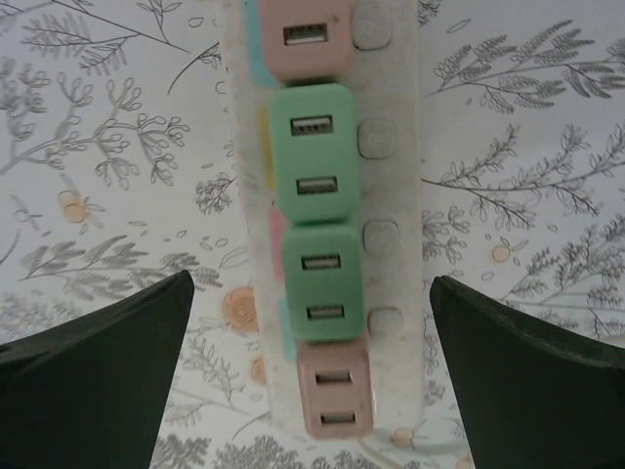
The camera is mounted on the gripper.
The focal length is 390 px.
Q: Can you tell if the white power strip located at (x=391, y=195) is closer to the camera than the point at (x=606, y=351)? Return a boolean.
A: false
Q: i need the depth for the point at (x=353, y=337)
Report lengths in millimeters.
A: ~131 mm
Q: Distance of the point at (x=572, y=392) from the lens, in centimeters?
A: ~7 cm
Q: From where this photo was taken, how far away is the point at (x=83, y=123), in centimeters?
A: ~19 cm
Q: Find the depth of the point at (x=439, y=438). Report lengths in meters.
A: ~0.23 m
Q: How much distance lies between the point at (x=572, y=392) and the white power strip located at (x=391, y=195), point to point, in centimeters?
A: ~11 cm
